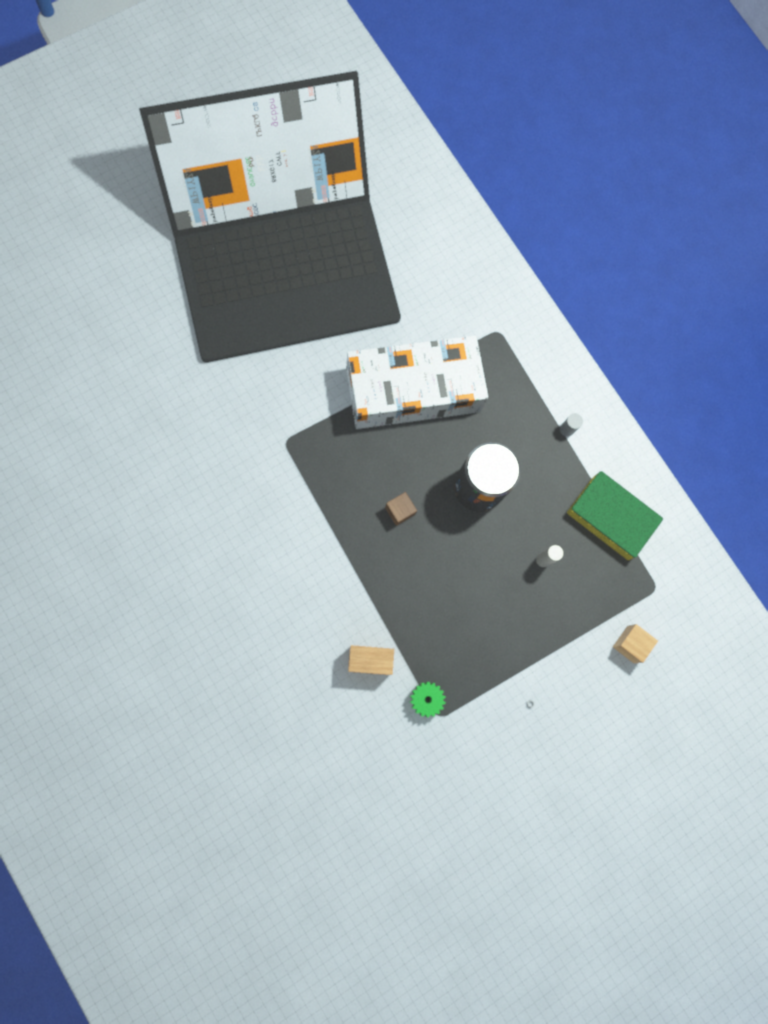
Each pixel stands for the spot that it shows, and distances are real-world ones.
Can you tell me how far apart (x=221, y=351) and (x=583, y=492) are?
0.558 meters

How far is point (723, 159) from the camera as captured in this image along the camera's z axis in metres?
2.321

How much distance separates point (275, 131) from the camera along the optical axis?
3.992 ft

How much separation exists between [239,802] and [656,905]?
57.2cm

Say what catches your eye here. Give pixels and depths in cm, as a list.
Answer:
- sponge (615, 515): 123.0 cm
- block (371, 660): 115.3 cm

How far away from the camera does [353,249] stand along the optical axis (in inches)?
51.25

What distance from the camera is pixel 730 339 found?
221.8 centimetres

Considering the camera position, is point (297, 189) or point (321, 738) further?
point (297, 189)

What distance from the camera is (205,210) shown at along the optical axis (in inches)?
49.99

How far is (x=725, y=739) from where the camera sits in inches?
47.62

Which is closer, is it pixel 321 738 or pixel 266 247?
pixel 321 738

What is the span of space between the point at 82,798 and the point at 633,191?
1.974 m

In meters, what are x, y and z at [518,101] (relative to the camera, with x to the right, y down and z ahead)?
(0.358, -1.092, 2.312)

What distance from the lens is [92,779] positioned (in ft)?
3.744

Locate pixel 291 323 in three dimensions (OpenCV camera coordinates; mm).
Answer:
(-135, -276, 1273)

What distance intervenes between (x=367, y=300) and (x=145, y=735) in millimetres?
690

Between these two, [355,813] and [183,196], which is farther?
[183,196]

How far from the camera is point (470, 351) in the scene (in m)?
1.227
